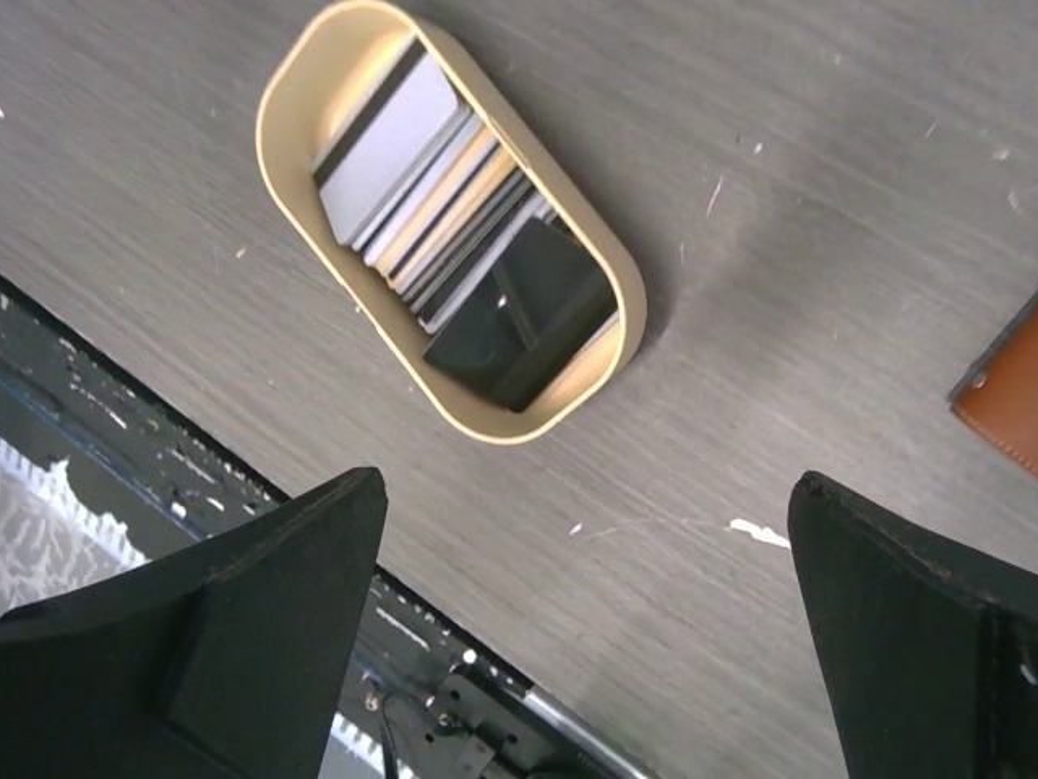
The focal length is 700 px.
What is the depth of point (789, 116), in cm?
27.2
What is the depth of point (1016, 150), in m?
0.249
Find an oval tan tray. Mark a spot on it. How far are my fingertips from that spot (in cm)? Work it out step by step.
Where the fingertips would meet: at (580, 483), depth ≈ 14.9 cm
Oval tan tray: at (347, 44), depth ≈ 29.9 cm
Ahead = object depth - fingertip depth = 29.9 - 14.9 = 15.0 cm
Right of the fingertips ≈ -10.3 cm
Down from the fingertips ≈ -17.0 cm
Total distance = sqrt(ahead^2 + right^2 + down^2) = sqrt(15.0^2 + (-10.3)^2 + (-17.0)^2) = 24.9 cm
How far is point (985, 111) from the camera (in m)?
0.249
